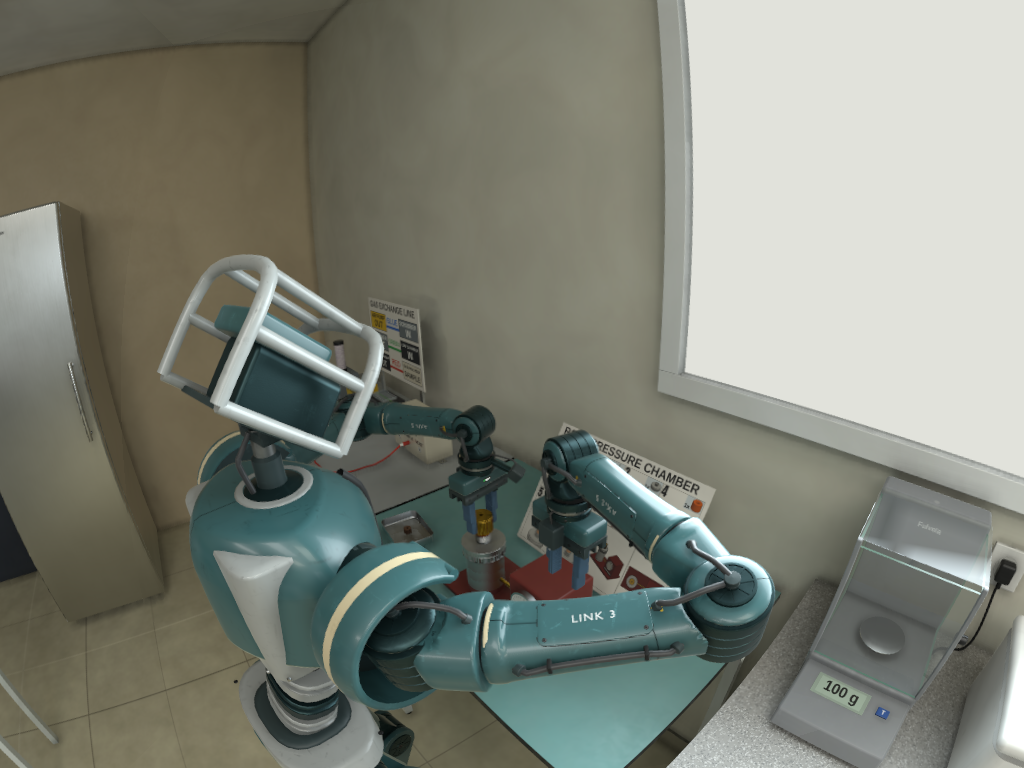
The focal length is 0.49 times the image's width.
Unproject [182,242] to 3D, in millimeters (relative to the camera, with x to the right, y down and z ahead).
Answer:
(-1769, -760, 2195)

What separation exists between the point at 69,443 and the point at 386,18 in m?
2.197

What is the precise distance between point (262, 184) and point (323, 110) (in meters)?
0.544

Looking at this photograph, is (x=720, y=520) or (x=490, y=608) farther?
(x=720, y=520)

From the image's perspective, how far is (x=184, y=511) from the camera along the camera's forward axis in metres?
2.513

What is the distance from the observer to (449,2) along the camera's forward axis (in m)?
1.289

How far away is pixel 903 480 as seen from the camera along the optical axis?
639 mm

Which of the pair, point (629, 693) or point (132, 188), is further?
point (132, 188)

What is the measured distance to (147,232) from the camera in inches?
80.69

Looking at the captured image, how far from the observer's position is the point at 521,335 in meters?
1.435

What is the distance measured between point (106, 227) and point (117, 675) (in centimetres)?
215.8

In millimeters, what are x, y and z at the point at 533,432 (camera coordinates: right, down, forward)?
(65, 147, 1502)

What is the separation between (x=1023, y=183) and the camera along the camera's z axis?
0.412m

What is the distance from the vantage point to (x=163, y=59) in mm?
1791

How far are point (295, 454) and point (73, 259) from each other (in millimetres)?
1854

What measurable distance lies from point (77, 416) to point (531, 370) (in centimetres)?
187.4

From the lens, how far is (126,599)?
1758 mm

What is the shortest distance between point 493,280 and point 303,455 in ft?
2.753

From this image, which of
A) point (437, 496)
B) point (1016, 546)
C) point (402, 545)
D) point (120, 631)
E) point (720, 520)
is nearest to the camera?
point (402, 545)

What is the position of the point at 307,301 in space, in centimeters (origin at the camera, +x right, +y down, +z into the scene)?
(-21.9, -8.8, 49.8)

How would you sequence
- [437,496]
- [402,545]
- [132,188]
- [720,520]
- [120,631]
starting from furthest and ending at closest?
1. [132,188]
2. [120,631]
3. [437,496]
4. [720,520]
5. [402,545]

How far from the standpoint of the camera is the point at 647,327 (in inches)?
42.63

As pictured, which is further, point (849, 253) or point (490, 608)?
point (849, 253)
